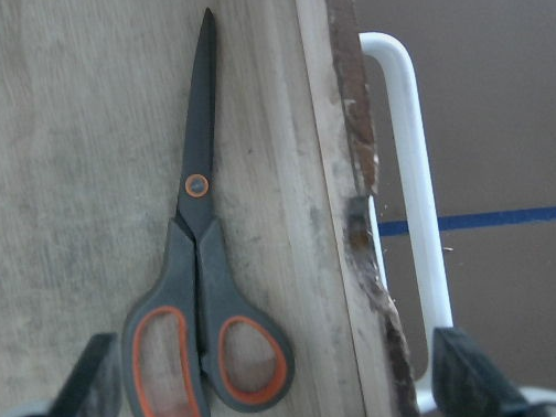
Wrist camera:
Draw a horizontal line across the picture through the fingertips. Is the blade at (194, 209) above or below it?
above
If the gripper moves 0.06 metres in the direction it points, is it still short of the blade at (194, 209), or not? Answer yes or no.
yes
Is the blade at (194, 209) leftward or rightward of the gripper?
left
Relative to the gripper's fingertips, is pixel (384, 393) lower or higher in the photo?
lower
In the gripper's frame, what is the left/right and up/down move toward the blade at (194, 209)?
left: 0.030 metres, up: 0.027 metres
